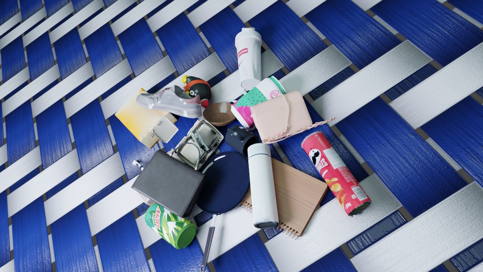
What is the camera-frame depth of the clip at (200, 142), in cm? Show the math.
Opposite edges: (193, 132), (205, 151)
True size across the line of sight ≈ 7.1 cm
Size in pixels = sqrt((205 - 193)^2 + (151 - 132)^2) = 22 px
Focal length ≈ 350 px
Distance from the camera = focal length * true size / size in pixels = 350 * 7.1 / 22 = 113.0 cm
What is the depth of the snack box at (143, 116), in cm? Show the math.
Opposite edges: (128, 100), (169, 140)
True size across the line of sight ≈ 20.7 cm
Size in pixels = sqrt((169 - 128)^2 + (140 - 100)^2) = 57 px
Distance from the camera = focal length * true size / size in pixels = 350 * 20.7 / 57 = 127.1 cm
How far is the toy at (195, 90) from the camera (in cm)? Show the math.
Opposite edges: (183, 76), (210, 99)
True size across the line of sight ≈ 12.2 cm
Size in pixels = sqrt((210 - 183)^2 + (99 - 76)^2) = 35 px
Distance from the camera = focal length * true size / size in pixels = 350 * 12.2 / 35 = 122.0 cm
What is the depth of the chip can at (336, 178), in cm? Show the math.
Opposite edges: (308, 135), (362, 211)
True size across the line of sight ≈ 24.4 cm
Size in pixels = sqrt((362 - 308)^2 + (211 - 135)^2) = 93 px
Distance from the camera = focal length * true size / size in pixels = 350 * 24.4 / 93 = 91.8 cm
